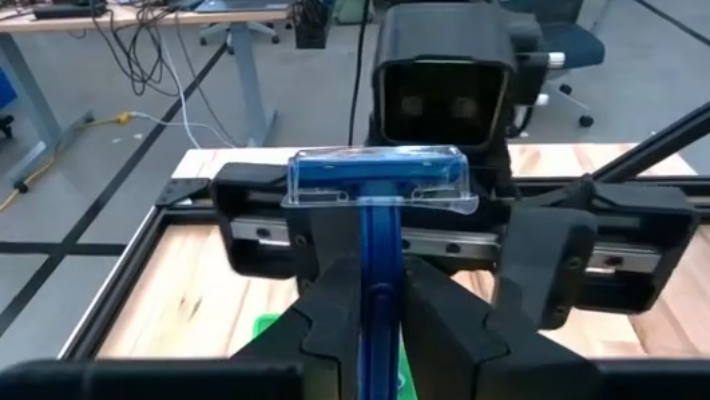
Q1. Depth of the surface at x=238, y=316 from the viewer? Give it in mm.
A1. 450 mm

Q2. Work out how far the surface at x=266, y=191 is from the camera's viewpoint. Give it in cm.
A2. 17.1 cm

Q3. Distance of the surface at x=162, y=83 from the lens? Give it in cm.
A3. 301.9 cm

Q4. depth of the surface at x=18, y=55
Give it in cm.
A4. 212.7 cm

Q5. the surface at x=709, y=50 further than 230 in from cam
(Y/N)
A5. N

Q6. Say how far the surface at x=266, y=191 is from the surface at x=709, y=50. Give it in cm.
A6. 396.8 cm

